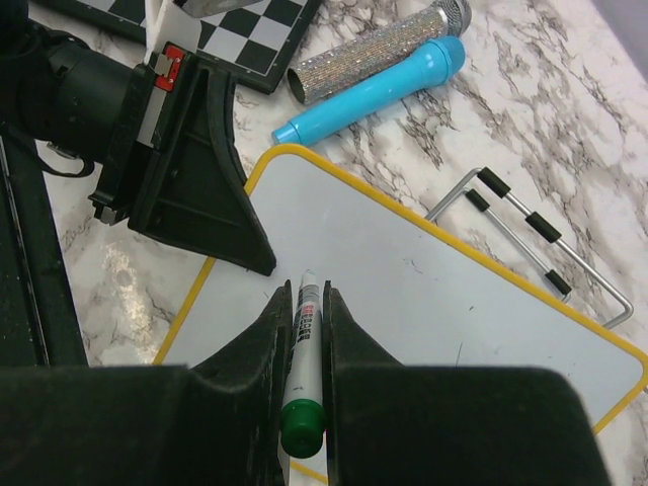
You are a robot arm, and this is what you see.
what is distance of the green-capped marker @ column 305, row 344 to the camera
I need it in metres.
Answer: 0.113 metres
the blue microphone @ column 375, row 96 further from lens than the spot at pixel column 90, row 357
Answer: Yes
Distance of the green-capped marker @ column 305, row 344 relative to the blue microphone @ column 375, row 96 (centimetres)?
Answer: 35.3 centimetres
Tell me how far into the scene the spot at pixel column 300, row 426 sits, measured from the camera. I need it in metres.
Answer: 0.085 metres
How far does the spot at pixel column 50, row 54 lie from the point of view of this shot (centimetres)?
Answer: 19.4 centimetres
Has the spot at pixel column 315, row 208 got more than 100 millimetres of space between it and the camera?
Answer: Yes
